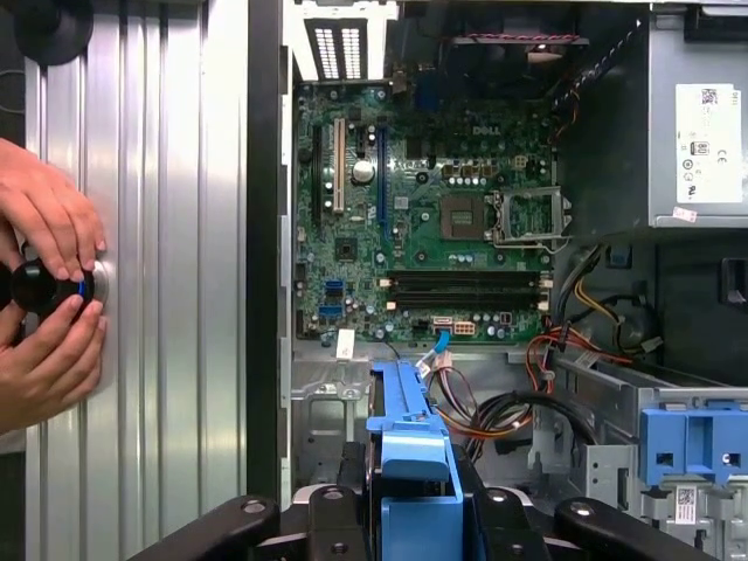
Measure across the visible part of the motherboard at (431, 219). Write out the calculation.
Real size ≈ 21.4 cm
Edge pixels: (431, 112), (431, 339)
Size in the image = 339 - 112 = 227 px
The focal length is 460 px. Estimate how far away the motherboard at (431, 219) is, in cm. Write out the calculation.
Distance = focal length × real size / size in the image = 460 × 21.4 / 227 = 43.4 cm
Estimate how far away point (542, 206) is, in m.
0.435
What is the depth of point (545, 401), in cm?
38.3
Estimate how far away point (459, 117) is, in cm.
43.6
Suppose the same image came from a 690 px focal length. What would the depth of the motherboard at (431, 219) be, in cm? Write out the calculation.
Distance = focal length × real size / size in the image = 690 × 21.4 / 227 = 65.0 cm
